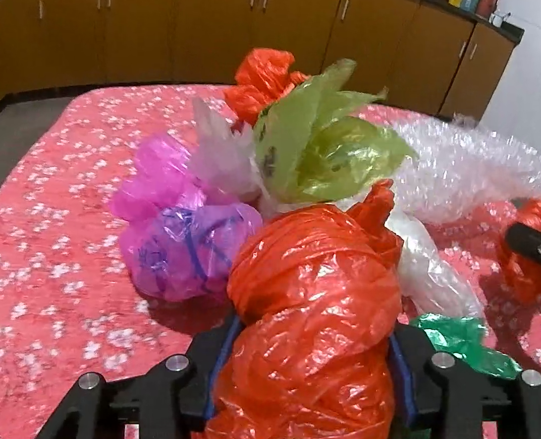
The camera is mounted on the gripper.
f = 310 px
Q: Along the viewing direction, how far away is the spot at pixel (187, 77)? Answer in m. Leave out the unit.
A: 1.441
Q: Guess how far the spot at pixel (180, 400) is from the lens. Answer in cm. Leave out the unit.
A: 6.5
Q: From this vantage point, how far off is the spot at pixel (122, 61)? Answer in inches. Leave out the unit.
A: 51.7
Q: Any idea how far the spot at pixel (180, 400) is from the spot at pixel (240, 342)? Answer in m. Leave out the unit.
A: 0.023
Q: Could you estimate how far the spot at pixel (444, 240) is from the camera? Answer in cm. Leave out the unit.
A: 22.3
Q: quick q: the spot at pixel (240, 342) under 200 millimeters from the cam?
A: yes
